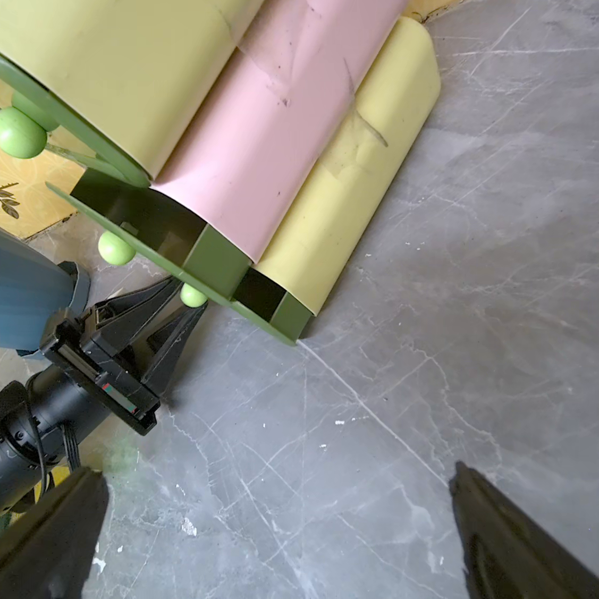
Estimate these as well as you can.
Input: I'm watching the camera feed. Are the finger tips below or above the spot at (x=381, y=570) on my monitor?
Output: Above
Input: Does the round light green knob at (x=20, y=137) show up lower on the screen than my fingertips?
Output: No
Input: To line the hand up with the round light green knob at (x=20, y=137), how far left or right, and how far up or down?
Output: Left by 11.9 cm, up by 6.9 cm
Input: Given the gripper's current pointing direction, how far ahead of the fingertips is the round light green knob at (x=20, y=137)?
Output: Approximately 11.8 cm
